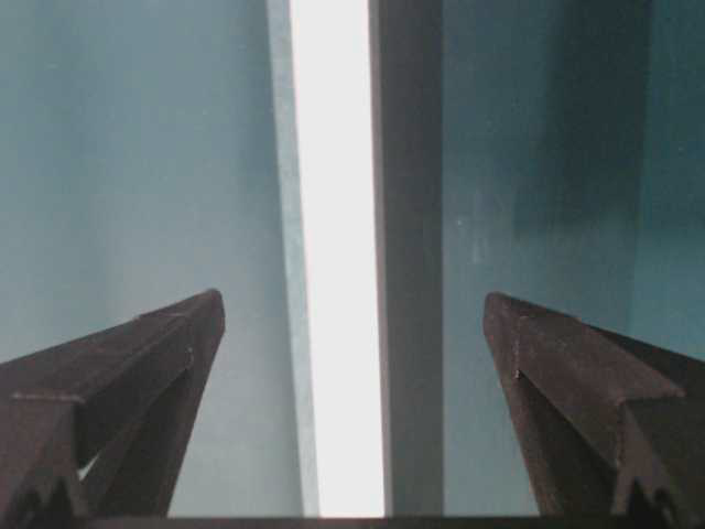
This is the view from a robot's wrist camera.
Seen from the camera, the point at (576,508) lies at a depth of 4 inches.
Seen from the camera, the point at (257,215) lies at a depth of 7 inches.
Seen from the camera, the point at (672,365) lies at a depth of 4 inches.
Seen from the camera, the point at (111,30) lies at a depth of 7 inches.
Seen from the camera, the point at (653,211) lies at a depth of 7 inches.
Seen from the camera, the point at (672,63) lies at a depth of 7 inches.
